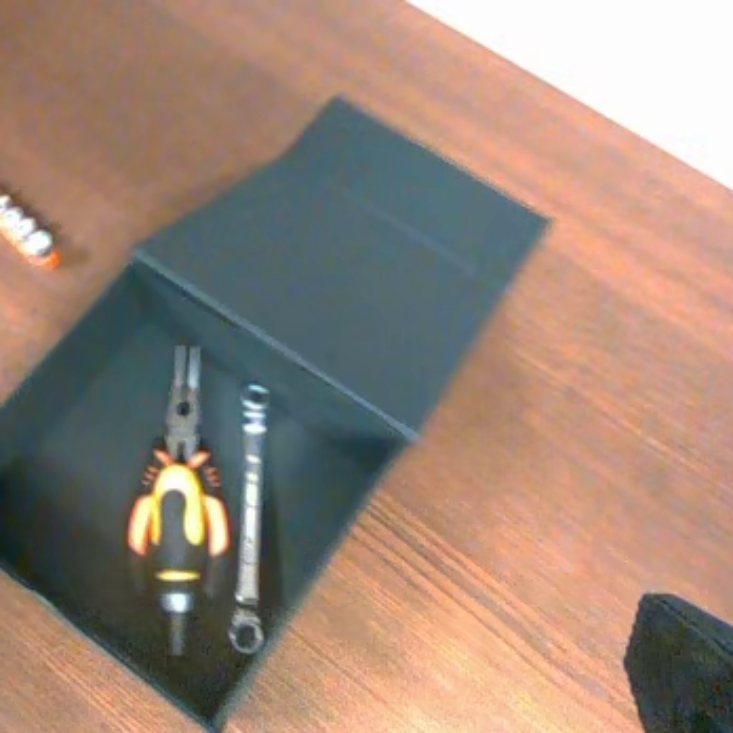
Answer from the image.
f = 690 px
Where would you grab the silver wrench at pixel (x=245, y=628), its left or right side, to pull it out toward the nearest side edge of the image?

left

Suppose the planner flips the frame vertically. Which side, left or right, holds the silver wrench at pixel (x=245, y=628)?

left

